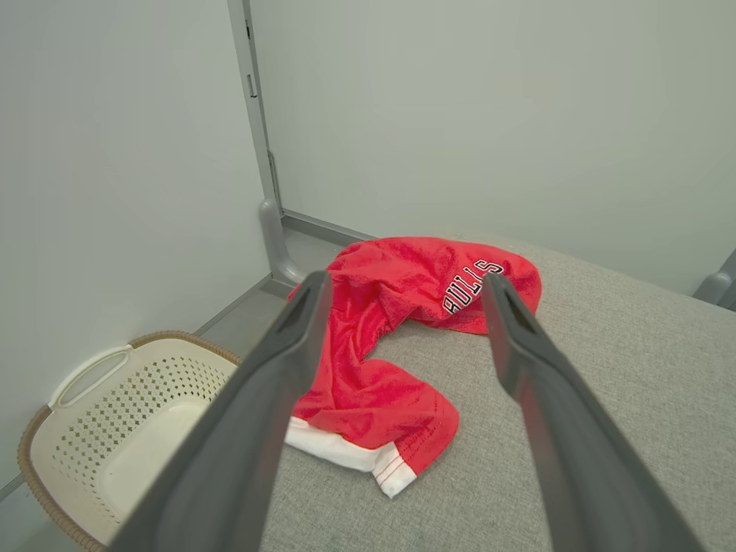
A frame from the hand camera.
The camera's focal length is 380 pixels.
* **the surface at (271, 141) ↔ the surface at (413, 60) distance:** 15.7 in
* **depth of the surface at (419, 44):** 24.5 in
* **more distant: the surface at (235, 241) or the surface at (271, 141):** the surface at (271, 141)
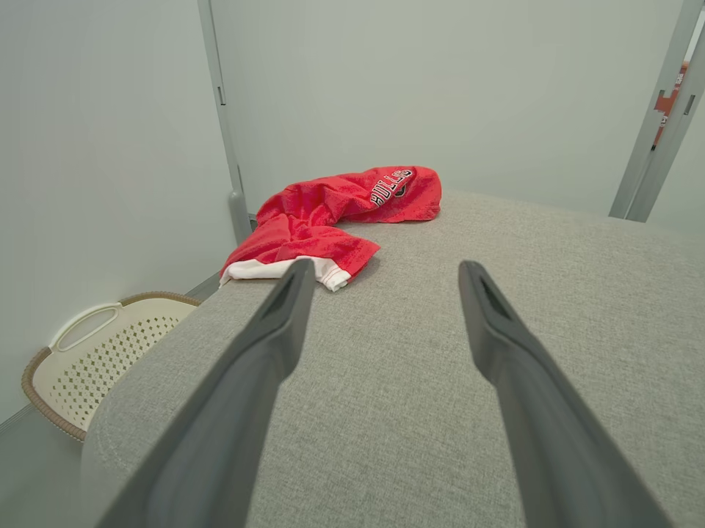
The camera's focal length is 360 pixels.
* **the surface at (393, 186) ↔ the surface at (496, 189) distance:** 18.9 in
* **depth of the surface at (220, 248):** 33.8 in
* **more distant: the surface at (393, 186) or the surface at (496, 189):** the surface at (496, 189)
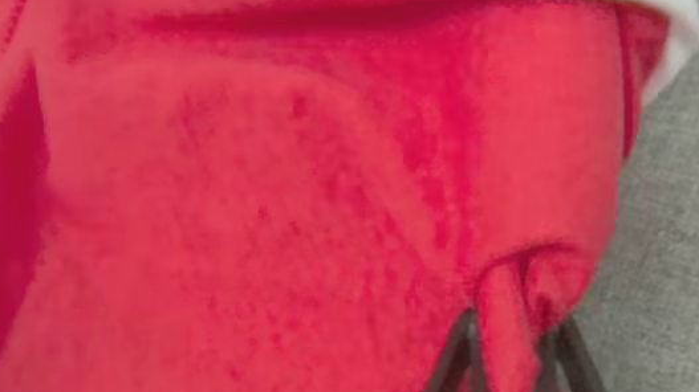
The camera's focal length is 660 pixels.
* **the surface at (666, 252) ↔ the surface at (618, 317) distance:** 0.6 in
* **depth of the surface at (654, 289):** 4.2 in
